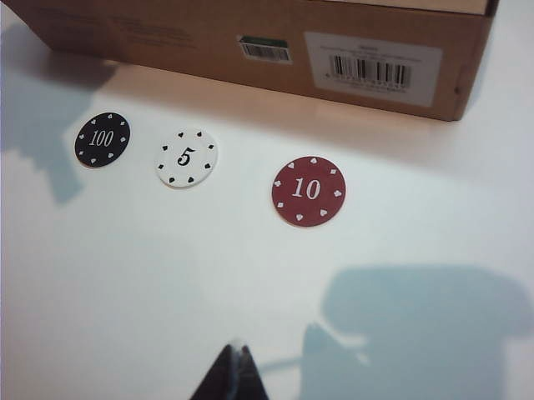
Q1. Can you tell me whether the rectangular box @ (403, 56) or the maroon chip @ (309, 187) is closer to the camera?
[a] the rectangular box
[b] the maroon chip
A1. a

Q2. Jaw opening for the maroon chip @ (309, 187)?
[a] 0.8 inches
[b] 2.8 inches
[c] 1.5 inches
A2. c

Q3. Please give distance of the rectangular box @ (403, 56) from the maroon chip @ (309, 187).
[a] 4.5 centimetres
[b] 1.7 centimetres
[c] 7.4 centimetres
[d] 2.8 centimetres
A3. c

